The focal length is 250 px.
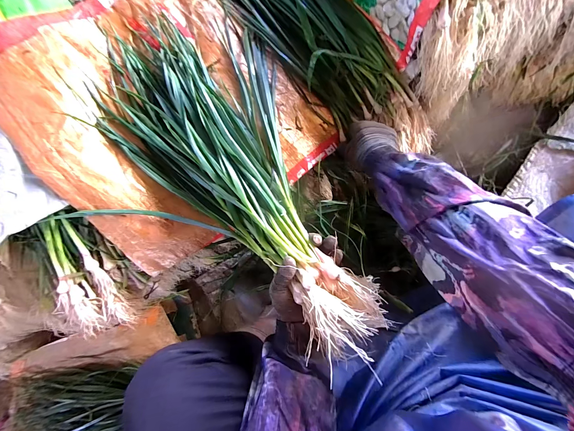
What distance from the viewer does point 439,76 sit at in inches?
15.81

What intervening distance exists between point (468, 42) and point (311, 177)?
30.4cm

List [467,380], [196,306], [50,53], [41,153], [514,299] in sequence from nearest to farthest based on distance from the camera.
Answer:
[514,299] → [467,380] → [41,153] → [50,53] → [196,306]

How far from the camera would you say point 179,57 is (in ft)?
1.539

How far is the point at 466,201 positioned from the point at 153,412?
0.432 metres

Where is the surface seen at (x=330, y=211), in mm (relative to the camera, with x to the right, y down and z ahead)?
(94, -9, 542)

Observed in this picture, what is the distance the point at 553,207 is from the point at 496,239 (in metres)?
0.272

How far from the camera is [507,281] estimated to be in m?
0.203

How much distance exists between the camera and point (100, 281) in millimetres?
464

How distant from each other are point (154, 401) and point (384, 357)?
324 mm

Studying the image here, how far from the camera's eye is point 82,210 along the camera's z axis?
0.420 meters

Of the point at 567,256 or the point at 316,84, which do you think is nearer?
the point at 567,256

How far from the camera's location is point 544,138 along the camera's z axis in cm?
64.3

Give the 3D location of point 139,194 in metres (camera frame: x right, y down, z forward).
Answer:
(-0.256, -0.036, 0.440)

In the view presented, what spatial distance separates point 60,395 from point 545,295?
3.555 ft

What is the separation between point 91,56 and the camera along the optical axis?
1.547 ft

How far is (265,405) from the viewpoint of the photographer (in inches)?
12.37

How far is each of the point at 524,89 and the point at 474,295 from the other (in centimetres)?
55.5

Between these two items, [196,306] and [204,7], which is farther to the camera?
[196,306]

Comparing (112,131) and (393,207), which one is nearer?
(393,207)

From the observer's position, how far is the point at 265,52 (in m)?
0.501

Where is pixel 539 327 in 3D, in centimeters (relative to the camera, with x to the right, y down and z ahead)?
(18.7, 8.3, 18.8)

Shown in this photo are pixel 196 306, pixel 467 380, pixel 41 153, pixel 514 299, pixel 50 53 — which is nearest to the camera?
pixel 514 299
